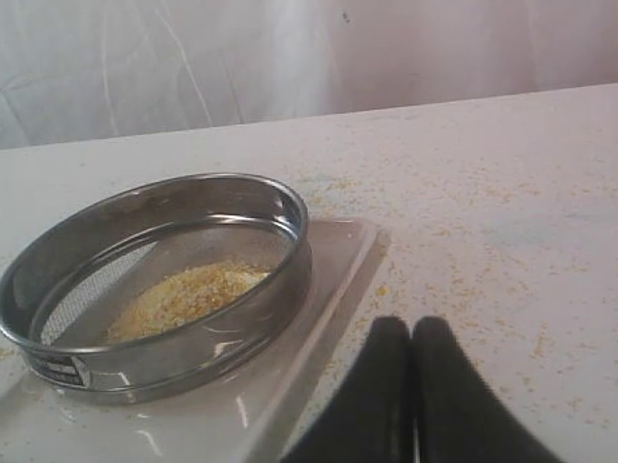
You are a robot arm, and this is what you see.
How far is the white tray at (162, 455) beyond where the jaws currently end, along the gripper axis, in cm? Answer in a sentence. Looking down the gripper's axis, the fingertips are behind the white tray at (162, 455) by 18.4 cm.
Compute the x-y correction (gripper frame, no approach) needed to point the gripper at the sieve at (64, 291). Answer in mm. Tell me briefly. Shift 241 mm left and 162 mm down.
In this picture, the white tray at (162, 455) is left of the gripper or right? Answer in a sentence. To reach the white tray at (162, 455), the hand has to go left.
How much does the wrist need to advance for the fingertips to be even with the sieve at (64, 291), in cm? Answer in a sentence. The forward distance from the fingertips along the gripper's axis to the sieve at (64, 291) is 33.4 cm.
